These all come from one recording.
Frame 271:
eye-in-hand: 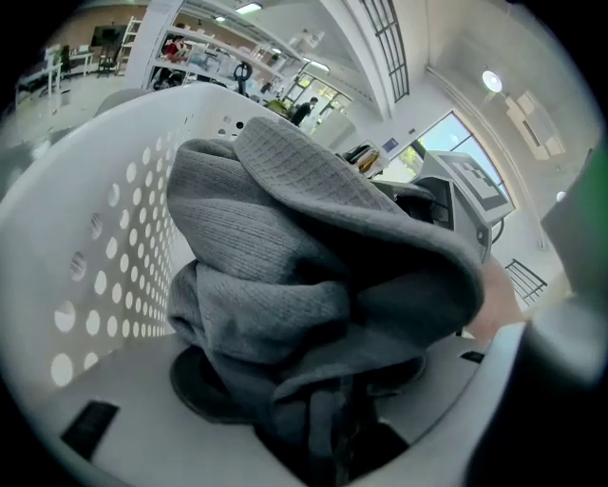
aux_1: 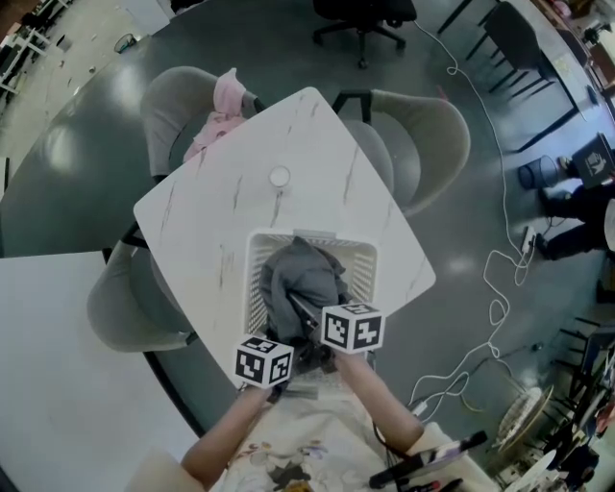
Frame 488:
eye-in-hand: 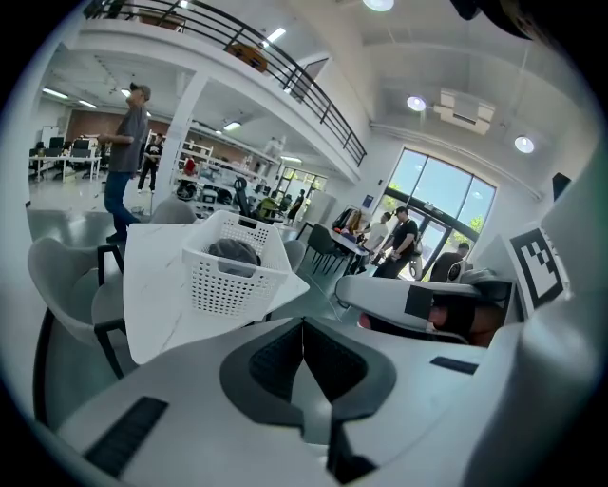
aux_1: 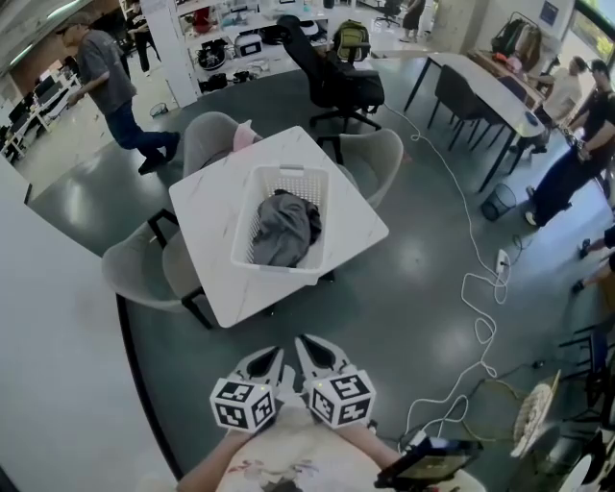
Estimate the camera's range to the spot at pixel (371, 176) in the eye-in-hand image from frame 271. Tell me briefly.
Approximately 4.11 metres.
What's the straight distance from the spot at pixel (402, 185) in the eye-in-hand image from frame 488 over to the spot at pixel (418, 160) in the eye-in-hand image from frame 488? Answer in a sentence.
I'd say 1.23 metres.
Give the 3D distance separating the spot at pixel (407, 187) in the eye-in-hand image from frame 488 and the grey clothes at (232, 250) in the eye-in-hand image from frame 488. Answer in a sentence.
It's about 5.86 metres.
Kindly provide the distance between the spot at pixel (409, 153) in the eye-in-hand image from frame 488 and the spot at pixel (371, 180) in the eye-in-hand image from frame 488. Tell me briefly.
Approximately 1.87 metres.
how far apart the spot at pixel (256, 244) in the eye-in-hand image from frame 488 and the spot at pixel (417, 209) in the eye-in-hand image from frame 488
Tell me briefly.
Around 5.42 metres.
